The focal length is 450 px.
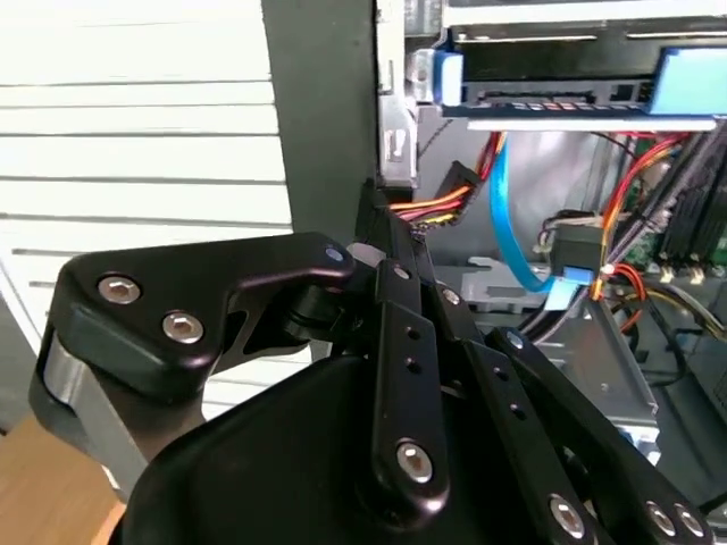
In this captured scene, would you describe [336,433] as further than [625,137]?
No

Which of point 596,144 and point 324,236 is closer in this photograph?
point 324,236

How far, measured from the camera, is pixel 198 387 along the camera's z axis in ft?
0.241

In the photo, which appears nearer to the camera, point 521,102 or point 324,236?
point 324,236

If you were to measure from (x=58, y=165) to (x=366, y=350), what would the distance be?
41.3 centimetres

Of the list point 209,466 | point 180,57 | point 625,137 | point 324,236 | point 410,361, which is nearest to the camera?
point 209,466

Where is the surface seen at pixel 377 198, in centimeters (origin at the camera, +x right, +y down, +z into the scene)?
(0.6, -2.6, 16.4)

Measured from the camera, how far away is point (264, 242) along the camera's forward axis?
0.102 meters

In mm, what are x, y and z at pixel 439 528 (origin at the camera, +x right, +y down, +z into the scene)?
(11, 37, 64)

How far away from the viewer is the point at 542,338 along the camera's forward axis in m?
0.255

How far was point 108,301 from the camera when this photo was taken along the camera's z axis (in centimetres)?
6.9

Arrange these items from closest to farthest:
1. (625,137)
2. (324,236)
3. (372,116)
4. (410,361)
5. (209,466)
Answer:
(209,466), (410,361), (324,236), (372,116), (625,137)

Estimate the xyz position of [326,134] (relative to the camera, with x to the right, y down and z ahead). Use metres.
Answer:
(-0.012, -0.048, 0.158)

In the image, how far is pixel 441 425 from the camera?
0.072 m

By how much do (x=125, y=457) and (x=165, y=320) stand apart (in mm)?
21

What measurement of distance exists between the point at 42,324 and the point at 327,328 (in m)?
0.533

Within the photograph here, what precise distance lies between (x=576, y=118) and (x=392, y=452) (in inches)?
6.03

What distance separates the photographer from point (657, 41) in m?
0.146

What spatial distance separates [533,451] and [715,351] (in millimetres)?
375

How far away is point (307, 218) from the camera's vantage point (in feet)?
0.583

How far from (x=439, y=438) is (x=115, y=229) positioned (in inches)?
16.94

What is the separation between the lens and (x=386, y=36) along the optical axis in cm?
14.3

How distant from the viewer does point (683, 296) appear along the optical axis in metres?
0.334
